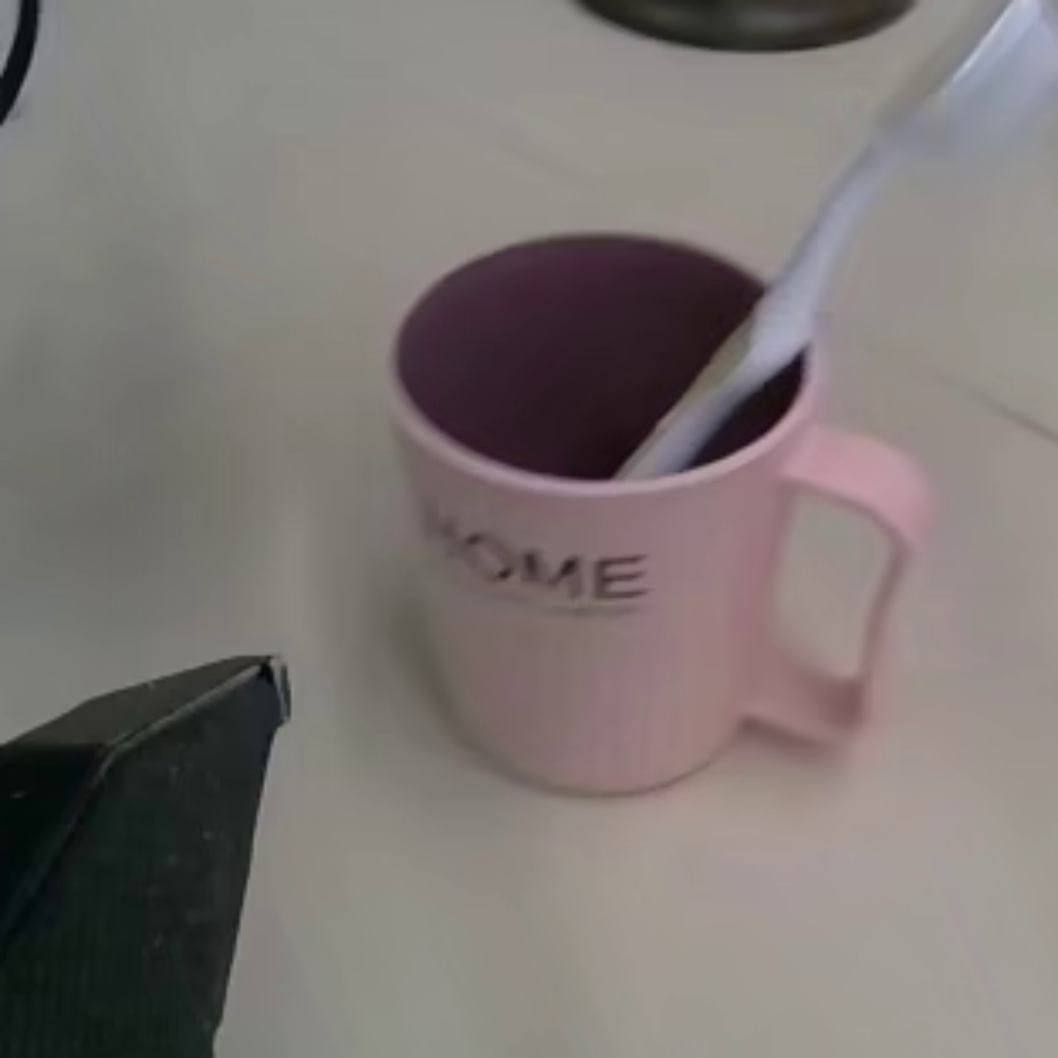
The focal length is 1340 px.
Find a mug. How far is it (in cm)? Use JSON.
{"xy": [599, 606], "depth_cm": 23.7}
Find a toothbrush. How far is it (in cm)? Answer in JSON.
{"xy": [968, 106], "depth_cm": 22.3}
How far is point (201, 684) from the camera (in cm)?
9.0
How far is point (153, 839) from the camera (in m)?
0.079
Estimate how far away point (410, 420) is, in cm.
22.6
